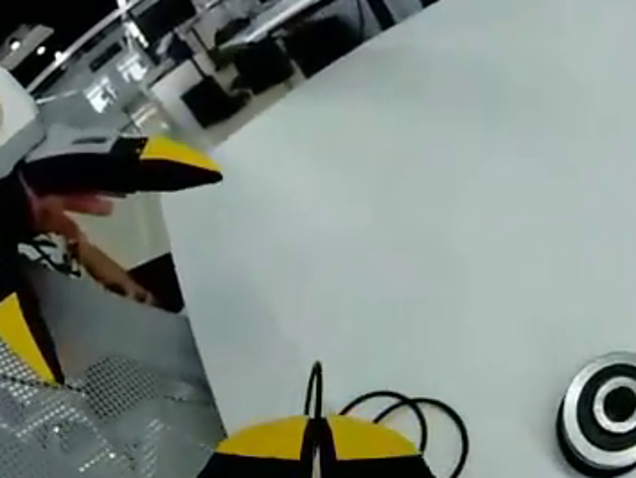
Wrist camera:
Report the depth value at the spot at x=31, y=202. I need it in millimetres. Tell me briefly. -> The camera sees the spot at x=31, y=202 at a depth of 199 mm.
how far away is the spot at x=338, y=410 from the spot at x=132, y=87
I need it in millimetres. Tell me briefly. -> distance from the spot at x=132, y=87 to the spot at x=338, y=410 is roughly 5690 mm
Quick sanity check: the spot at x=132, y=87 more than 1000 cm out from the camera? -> No.
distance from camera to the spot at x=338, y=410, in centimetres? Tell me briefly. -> The spot at x=338, y=410 lies at roughly 16 cm from the camera.
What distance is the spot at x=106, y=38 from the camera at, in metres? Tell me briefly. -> The estimated depth of the spot at x=106, y=38 from the camera is 4.33 m.
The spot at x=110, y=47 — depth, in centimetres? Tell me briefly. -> The distance from the camera to the spot at x=110, y=47 is 438 cm.
